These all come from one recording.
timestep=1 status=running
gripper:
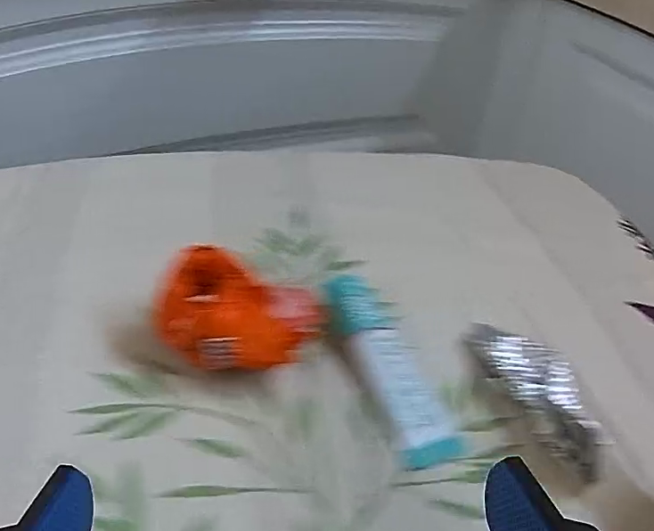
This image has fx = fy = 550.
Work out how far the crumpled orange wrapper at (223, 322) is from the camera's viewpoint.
182 millimetres.
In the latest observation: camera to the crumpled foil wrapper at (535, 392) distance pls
194 millimetres.
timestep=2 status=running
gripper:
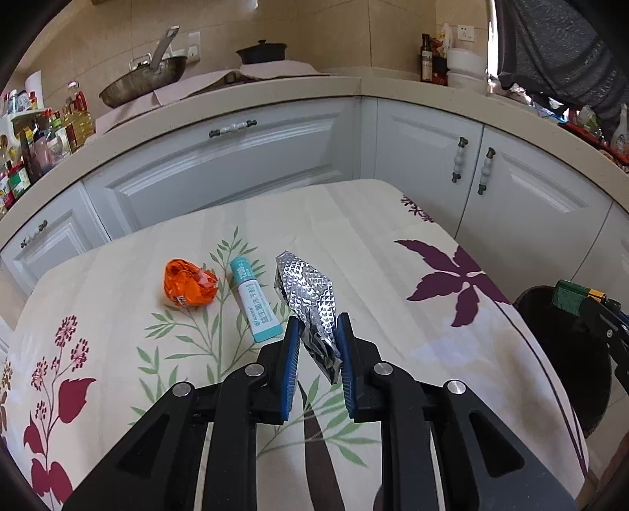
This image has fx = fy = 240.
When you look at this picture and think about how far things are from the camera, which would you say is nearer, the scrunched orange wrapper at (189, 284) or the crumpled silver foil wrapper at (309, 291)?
The crumpled silver foil wrapper.
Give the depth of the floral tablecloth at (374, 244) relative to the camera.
254 millimetres.
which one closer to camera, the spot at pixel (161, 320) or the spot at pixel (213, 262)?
The spot at pixel (161, 320).
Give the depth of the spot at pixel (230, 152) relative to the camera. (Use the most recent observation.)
522 millimetres.
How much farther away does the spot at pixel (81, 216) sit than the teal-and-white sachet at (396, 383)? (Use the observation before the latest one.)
78 millimetres.
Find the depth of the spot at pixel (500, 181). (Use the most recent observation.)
403 millimetres.
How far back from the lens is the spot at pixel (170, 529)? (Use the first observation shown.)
145 millimetres.
